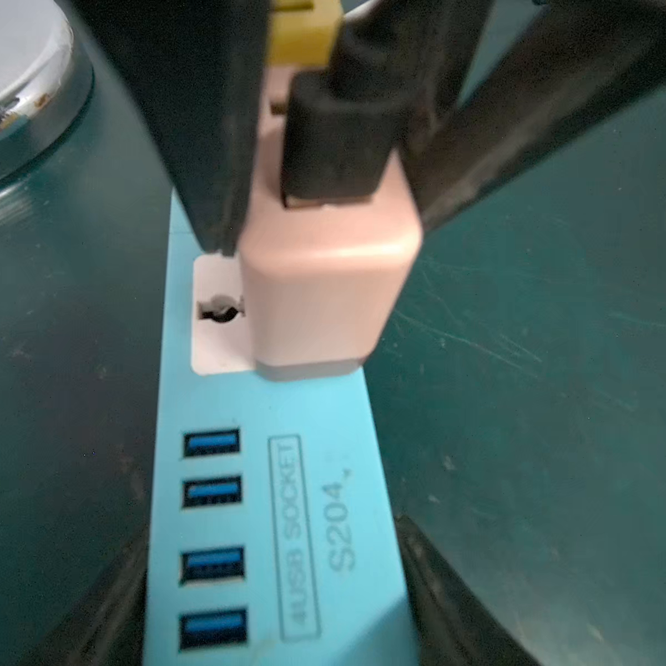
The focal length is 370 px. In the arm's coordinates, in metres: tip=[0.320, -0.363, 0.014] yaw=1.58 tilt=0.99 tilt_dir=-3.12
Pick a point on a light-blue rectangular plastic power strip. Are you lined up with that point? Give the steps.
Light-blue rectangular plastic power strip: pixel (271, 520)
Where the gripper would land if lowered vertically: (280, 537)
Gap right in the image: about -0.002 m
Gap up in the image: about 0.002 m
Image right, in the arm's axes = (cos(yaw), sin(yaw)) = (cos(1.58), sin(1.58)) = (-0.009, 1.000)
Image up, in the arm's axes = (-sin(yaw), cos(yaw)) = (-1.000, -0.009)
Move = gap right * image right + gap up * image up = -0.002 * (-0.009, 1.000) + 0.002 * (-1.000, -0.009) = (-0.002, -0.002) m
Goal = tip + move = (0.320, -0.363) + (-0.002, -0.002) = (0.318, -0.365) m
Length of the move = sqrt((-0.002)^2 + (-0.002)^2) = 0.003 m
Lined up (within 0.02 m)? 0.003 < 0.02, so yes
